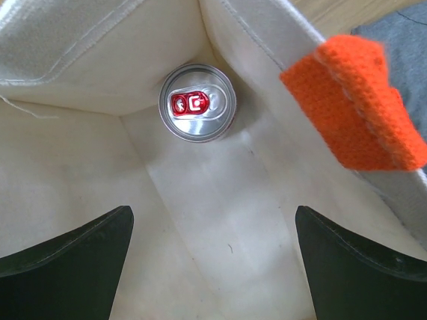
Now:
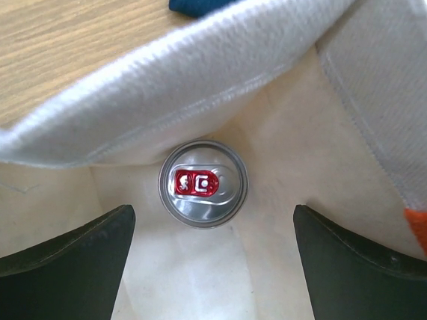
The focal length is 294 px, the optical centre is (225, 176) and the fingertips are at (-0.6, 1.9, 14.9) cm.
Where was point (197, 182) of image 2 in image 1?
[191, 102]
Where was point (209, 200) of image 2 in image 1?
[204, 116]
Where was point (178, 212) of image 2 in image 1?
[181, 132]
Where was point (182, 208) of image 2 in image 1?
[184, 127]
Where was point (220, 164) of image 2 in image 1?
[206, 84]
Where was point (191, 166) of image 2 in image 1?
[182, 90]
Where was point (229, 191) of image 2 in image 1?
[221, 104]
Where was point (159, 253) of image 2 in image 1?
[187, 175]
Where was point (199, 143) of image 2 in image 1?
[185, 69]
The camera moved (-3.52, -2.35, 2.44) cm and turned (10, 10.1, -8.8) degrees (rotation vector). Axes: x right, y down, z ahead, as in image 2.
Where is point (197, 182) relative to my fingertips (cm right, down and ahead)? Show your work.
Same point in image 1: (191, 102)
Lens distortion: small
Without the rotation = (191, 102) rotated by (-10, -10.1, 8.8) degrees = (147, 145)
Disparity in x = 147 - 197 = -50 px
Pixels from centre = 147 - 225 = -78 px
Depth = (focal length * move right - pixels from centre * move ahead) / disparity = (294 * (-3.52) - (-78) * 2.44) / (-50) = (-1034.88 - (-190.32)) / (-50) = -844.56 / (-50) = 16.9 cm
Right of the camera = (x - centre x) * depth / focal length = (197 - 225) * 16.9 / 294 = -1.6 cm
Down from the camera = (y - centre y) * depth / focal length = (182 - 176) * 16.9 / 294 = 0.3 cm
From the fingertips = (right, down, depth) - fingertips = (-1.6, 0.3, 16.9) - (-0.6, 1.9, 14.9) = (-1.0, -1.6, 2.0) cm
Would closing now pinch that exact spot? no
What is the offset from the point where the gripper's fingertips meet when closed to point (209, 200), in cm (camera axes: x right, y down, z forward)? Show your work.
Same point in image 1: (204, 116)
Lens distortion: small
Without the rotation = (204, 116) rotated by (-10, -10.1, 8.8) degrees = (157, 161)
Disparity in x = 157 - 209 = -52 px
Pixels from centre = 157 - 225 = -68 px
Depth = (focal length * move right - pixels from centre * move ahead) / disparity = (294 * (-3.52) - (-68) * 2.44) / (-52) = (-1034.88 - (-165.92)) / (-52) = -868.96 / (-52) = 16.7 cm
Right of the camera = (x - centre x) * depth / focal length = (209 - 225) * 16.7 / 294 = -0.9 cm
Down from the camera = (y - centre y) * depth / focal length = (200 - 176) * 16.7 / 294 = 1.4 cm
From the fingertips = (right, down, depth) - fingertips = (-0.9, 1.4, 16.7) - (-0.6, 1.9, 14.9) = (-0.3, -0.5, 1.8) cm
Would closing now pinch that exact spot? maybe
